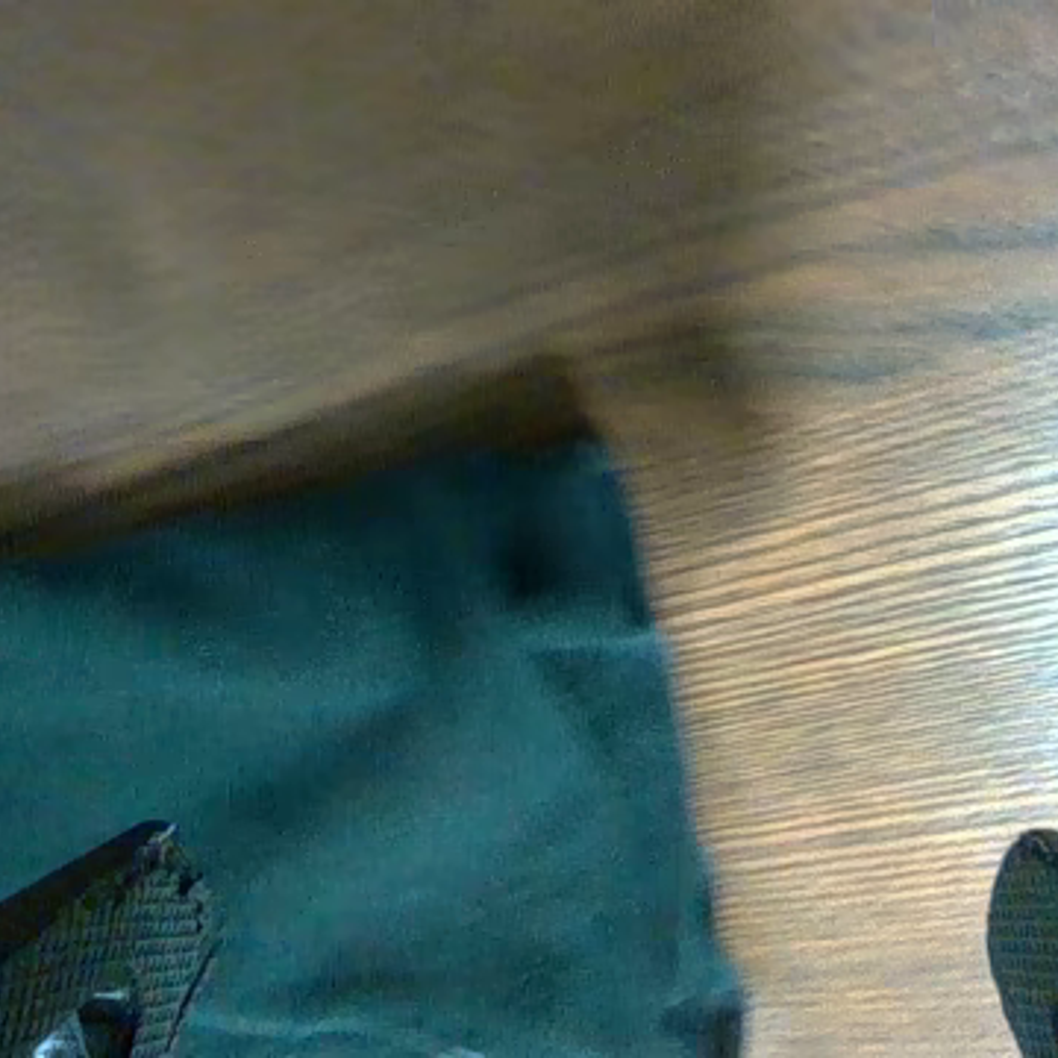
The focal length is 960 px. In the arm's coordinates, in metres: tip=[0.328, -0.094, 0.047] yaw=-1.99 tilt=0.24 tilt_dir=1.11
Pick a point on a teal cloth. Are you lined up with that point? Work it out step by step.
Teal cloth: pixel (339, 674)
Going straight down, the gripper lands at: (686, 605)
Gap right in the image ≈ -0.057 m
Gap up in the image ≈ -0.018 m
Image right, in the arm's axes = (cos(yaw), sin(yaw)) = (cos(-1.99), sin(-1.99)) = (-0.407, -0.913)
Image up, in the arm's axes = (-sin(yaw), cos(yaw)) = (0.913, -0.407)
Move = gap right × image right + gap up × image up = -0.057 × (-0.407, -0.913) + (-0.018) × (0.913, -0.407) = (0.007, 0.059) m
Goal = tip + move = (0.328, -0.094) + (0.007, 0.059) = (0.335, -0.035) m
Distance to move = √(0.007² + 0.059²) = 0.059 m
Lined up (within 0.02 m)? 0.059 ≥ 0.02, so no
